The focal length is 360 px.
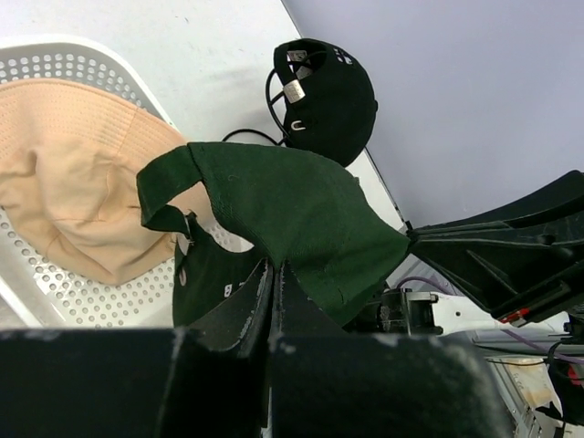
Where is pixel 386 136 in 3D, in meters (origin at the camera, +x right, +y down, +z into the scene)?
(0.217, -0.195, 0.807)

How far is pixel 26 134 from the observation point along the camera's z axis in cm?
35.7

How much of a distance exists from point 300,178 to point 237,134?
46.1 cm

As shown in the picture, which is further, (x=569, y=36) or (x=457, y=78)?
(x=457, y=78)

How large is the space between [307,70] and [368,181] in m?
0.386

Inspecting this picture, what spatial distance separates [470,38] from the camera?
61.7cm

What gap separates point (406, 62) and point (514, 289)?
59.7 cm

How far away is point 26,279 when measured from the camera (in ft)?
1.244

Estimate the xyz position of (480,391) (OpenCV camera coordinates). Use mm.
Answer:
(16, 14, 30)

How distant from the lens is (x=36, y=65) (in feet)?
1.316

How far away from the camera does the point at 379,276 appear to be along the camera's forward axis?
19.7 centimetres

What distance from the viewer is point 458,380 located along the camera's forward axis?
3.0cm

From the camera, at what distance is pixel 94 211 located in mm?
390

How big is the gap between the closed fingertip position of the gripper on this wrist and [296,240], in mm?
14

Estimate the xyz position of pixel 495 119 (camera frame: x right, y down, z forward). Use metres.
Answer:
(0.371, -0.187, 0.643)

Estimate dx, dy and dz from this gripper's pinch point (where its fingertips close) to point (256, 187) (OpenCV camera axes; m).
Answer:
(-0.009, -0.033, 0.007)

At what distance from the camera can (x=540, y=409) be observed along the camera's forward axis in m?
0.875

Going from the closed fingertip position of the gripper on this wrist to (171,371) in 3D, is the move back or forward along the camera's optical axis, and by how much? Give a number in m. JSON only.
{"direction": "back", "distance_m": 0.117}

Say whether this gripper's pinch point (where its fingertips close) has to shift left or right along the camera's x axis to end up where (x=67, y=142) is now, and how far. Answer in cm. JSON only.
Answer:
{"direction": "left", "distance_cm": 22.3}

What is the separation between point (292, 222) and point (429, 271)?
72.2 centimetres

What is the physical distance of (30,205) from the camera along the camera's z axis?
1.242 ft

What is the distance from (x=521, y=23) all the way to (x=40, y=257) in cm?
75.5

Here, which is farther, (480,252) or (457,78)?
(457,78)

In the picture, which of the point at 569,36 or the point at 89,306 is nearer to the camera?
the point at 89,306

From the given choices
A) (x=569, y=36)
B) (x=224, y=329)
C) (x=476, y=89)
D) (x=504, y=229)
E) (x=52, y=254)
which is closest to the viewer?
(x=224, y=329)

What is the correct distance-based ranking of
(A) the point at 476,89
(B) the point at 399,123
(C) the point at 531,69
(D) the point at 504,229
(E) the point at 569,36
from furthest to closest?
(B) the point at 399,123
(A) the point at 476,89
(C) the point at 531,69
(E) the point at 569,36
(D) the point at 504,229

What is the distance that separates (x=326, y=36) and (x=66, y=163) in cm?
64.5
